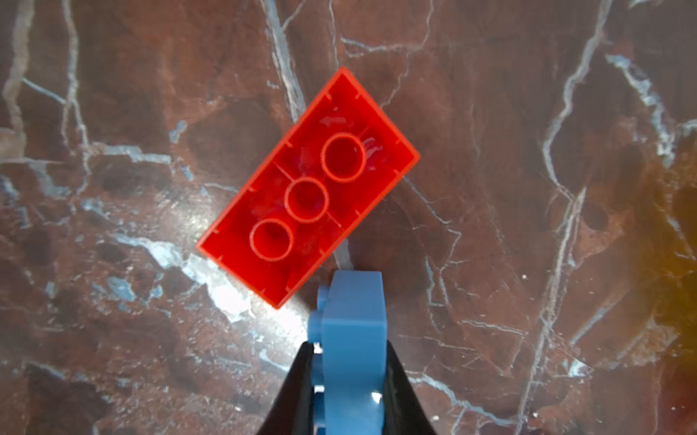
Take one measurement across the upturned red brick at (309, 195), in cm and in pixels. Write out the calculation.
Actual size ≈ 6.3 cm
Opposite edges: (238, 278), (382, 111)
Size in pixels = √((382 − 238)² + (278 − 111)²) = 221 px
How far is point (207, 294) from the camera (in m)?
0.102
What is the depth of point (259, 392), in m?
0.116
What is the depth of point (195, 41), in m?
0.080
